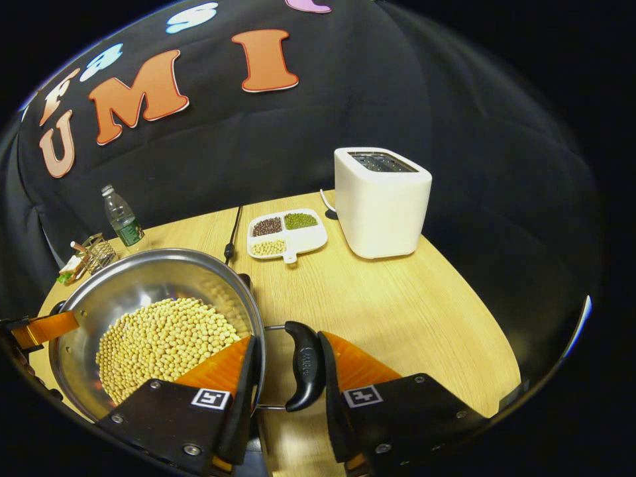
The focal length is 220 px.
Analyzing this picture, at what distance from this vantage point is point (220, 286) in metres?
0.181

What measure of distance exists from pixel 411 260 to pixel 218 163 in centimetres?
55.2

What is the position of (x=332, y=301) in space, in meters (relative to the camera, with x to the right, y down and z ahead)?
(0.022, 0.096, 0.275)

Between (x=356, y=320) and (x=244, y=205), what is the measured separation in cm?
52.3

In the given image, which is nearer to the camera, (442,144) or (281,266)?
(281,266)

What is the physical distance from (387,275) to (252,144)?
0.500 meters

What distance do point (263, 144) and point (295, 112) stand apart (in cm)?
14.0

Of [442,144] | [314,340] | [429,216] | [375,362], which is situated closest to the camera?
[375,362]

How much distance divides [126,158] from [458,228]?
1.123 metres

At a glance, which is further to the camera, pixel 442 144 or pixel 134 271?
pixel 442 144

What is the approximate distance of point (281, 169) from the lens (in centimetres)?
58.0

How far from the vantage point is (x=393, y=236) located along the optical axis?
0.295 m

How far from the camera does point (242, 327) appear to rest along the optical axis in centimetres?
17.0

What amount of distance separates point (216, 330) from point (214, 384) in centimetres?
12.6

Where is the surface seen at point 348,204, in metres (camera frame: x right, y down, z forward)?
(0.049, -0.059, 0.323)

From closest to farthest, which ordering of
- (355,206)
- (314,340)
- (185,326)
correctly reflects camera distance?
(314,340) → (185,326) → (355,206)

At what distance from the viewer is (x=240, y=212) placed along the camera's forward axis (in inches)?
21.12

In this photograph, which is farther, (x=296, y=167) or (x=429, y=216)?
(x=429, y=216)

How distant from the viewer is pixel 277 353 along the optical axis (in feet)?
0.656

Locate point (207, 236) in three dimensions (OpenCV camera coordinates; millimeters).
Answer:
(-261, -7, 454)

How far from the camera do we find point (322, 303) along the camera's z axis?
0.901ft

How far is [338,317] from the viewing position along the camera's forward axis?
252 millimetres

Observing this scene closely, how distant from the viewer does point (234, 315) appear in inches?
6.98
